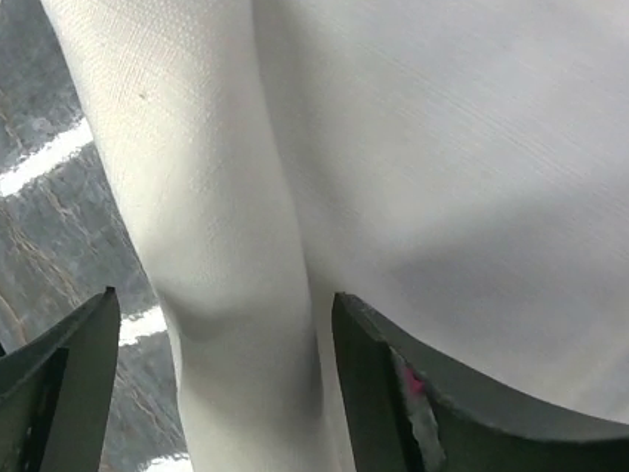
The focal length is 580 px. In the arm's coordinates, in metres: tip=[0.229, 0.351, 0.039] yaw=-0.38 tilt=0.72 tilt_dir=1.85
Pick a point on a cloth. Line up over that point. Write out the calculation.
Cloth: pixel (415, 92)
Spot straight below the gripper: (225, 308)
Gap right in the image ~ 0.039 m
Gap up in the image ~ 0.054 m
Image right, in the arm's axes = (cos(yaw), sin(yaw)) = (cos(-0.38), sin(-0.38)) = (0.929, -0.371)
Image up, in the arm's axes = (-sin(yaw), cos(yaw)) = (0.371, 0.929)
Move = gap right * image right + gap up * image up = 0.039 * (0.929, -0.371) + 0.054 * (0.371, 0.929) = (0.056, 0.036) m
Goal = tip + move = (0.229, 0.351) + (0.056, 0.036) = (0.285, 0.387) m
Length of the move = sqrt(0.056**2 + 0.036**2) = 0.067 m
Lined up before moving (within 0.02 m)? 0.067 >= 0.02, so no
